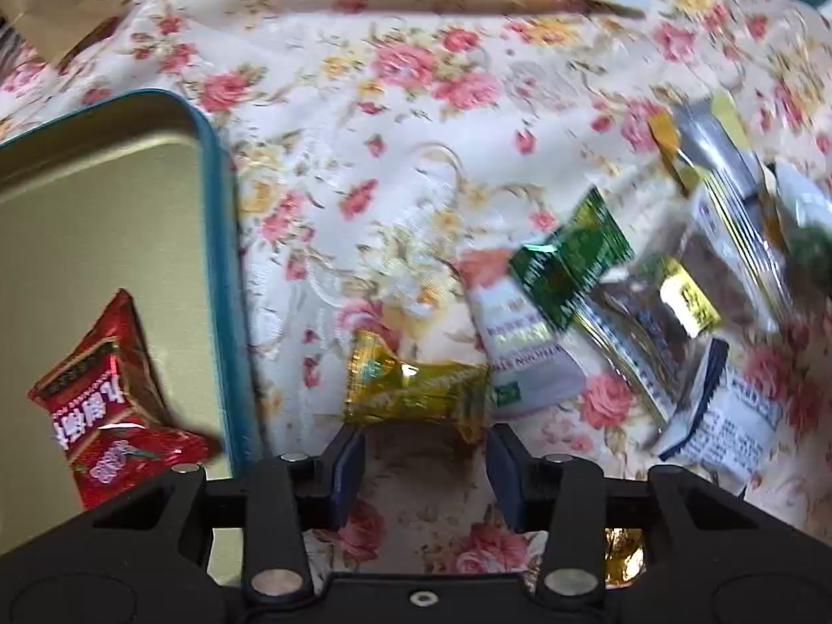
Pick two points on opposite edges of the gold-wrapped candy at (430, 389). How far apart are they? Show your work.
Physical size ≈ 4.9 cm
Edge pixels: (348, 375), (486, 399)
Apparent size = √((486 - 348)² + (399 - 375)²) = 140 px
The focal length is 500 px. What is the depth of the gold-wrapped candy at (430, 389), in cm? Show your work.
Depth = focal length · physical size / apparent size = 500 · 4.9 / 140 = 17.5 cm
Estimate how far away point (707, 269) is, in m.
0.154
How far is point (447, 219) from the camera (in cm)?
18.1
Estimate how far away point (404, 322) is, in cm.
18.1
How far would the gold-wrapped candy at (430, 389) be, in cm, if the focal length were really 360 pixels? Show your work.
Depth = focal length · physical size / apparent size = 360 · 4.9 / 140 = 12.6 cm
